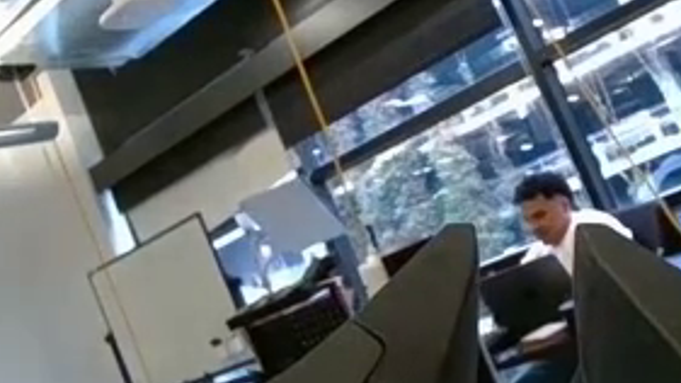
Q: Range to point (493, 107)? (Unit: feet) Reply in plain English.
A: I'd estimate 11.3 feet.
Q: Need depth of point (611, 347) from the camera. (Unit: feet) Reply in plain English.
A: It's roughly 0.3 feet from the lens.
Q: What is the direct line distance between point (611, 347) and point (493, 107)? (Unit: feet) Reply in plain English.
A: They're about 11.3 feet apart.
Q: How far are point (86, 107) and point (13, 224) from each other? (Unit: feet) Reply in plain English.
A: I get 2.5 feet.
